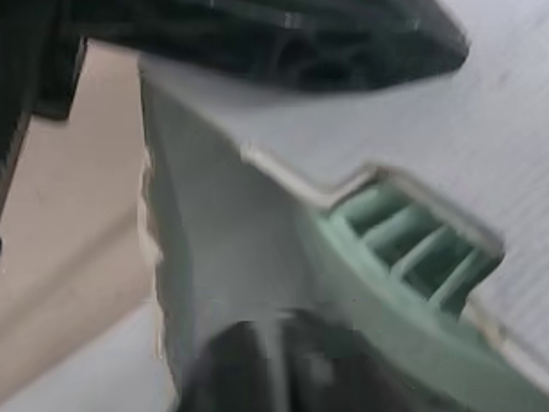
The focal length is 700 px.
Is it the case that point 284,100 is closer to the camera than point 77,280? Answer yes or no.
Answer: Yes
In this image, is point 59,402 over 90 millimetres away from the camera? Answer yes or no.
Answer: Yes
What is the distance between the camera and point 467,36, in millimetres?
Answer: 142
